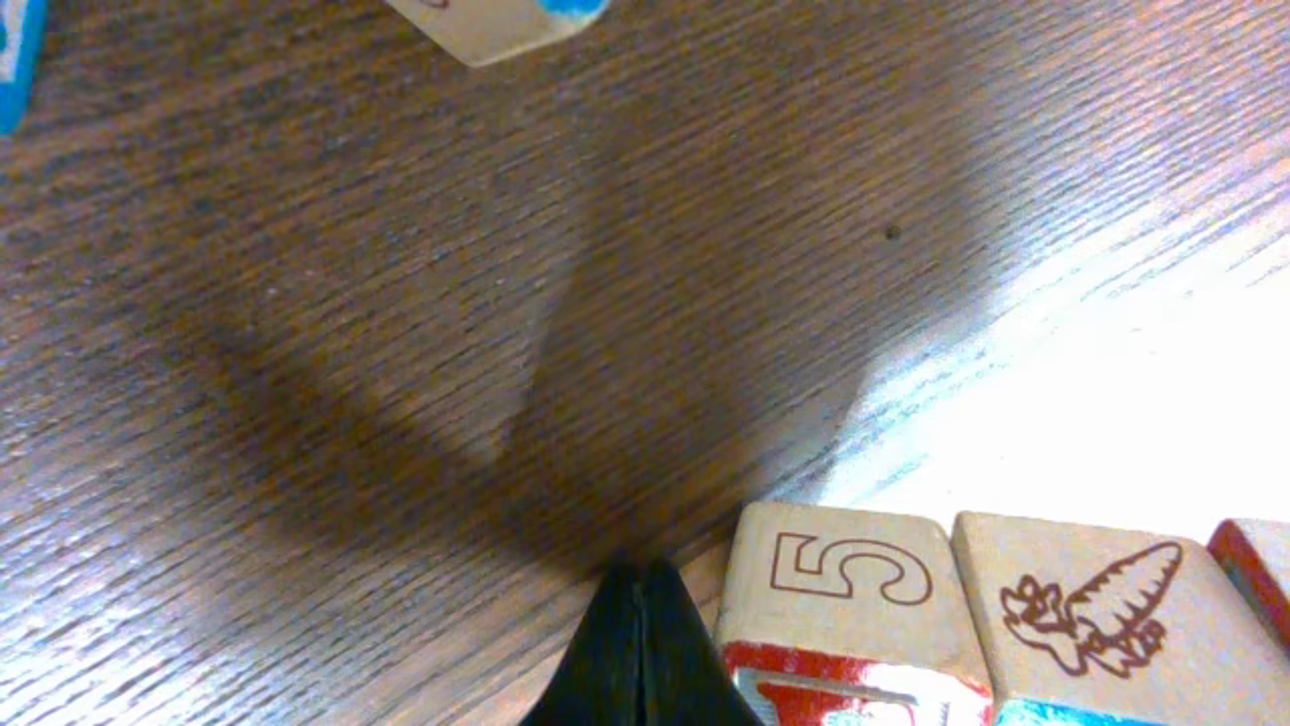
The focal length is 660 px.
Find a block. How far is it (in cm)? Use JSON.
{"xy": [849, 646], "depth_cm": 7.7}
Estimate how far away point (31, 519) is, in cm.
6.2
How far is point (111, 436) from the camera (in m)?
0.063
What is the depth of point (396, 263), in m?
0.070
